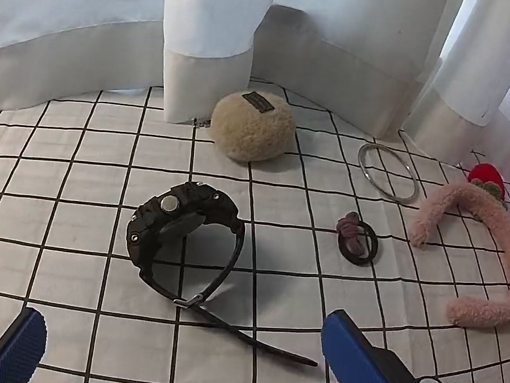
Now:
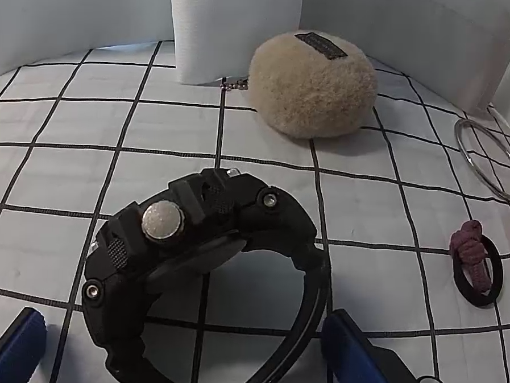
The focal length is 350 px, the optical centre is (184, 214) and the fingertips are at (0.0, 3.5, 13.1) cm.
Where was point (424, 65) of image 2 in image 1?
[345, 103]
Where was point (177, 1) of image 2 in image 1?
[167, 70]
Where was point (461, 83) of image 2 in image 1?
[373, 116]
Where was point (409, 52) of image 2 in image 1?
[333, 93]
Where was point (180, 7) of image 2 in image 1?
[169, 74]
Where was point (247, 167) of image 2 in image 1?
[207, 179]
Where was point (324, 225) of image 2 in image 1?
[252, 213]
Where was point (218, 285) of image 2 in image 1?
[191, 243]
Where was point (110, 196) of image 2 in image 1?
[127, 195]
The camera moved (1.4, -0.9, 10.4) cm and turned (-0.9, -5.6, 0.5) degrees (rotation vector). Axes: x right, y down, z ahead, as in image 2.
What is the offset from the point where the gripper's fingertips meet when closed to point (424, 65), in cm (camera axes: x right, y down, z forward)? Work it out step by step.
In image 1: (345, 103)
Lens distortion: too large to triangulate
Depth ≈ 19.7 cm
Right of the camera ≈ 17.8 cm
Down from the camera ≈ -11.0 cm
From the fingertips = (right, down, depth) - fingertips = (17.8, -11.0, 19.7) - (0.0, 3.5, 13.1) = (17.8, -14.5, 6.6) cm
Would the fingertips close on that exact spot? no
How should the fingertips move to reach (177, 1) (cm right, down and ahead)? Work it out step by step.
In image 1: (167, 70)
Lens distortion: too large to triangulate
Depth ≈ 15.6 cm
Right of the camera ≈ -0.3 cm
Down from the camera ≈ -10.9 cm
From the fingertips = (right, down, depth) - fingertips = (-0.3, -10.9, 15.6) - (0.0, 3.5, 13.1) = (-0.3, -14.4, 2.5) cm
Would the fingertips close on that exact spot? no
